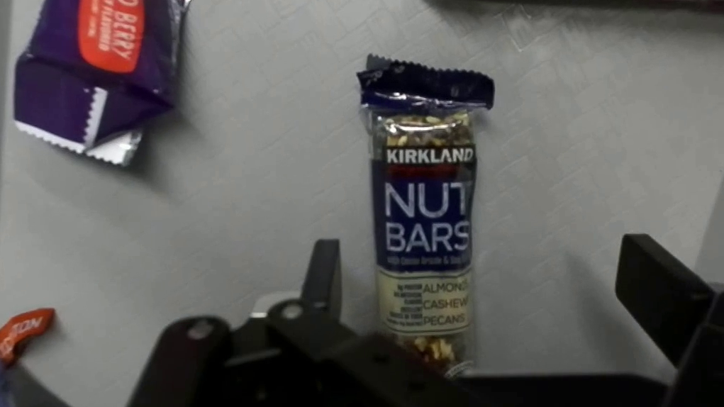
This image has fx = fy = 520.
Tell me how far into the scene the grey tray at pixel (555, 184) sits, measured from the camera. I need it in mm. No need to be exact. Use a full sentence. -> The estimated depth of the grey tray at pixel (555, 184) from the camera is 196 millimeters.
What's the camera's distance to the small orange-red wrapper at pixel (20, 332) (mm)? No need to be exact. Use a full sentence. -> In camera coordinates, the small orange-red wrapper at pixel (20, 332) has a depth of 195 millimeters.
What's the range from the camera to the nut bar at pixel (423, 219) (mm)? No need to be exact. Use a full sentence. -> From the lens, the nut bar at pixel (423, 219) is about 178 millimeters away.
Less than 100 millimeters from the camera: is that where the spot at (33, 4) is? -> No.
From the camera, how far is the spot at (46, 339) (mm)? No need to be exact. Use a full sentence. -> The spot at (46, 339) sits 204 millimeters from the camera.
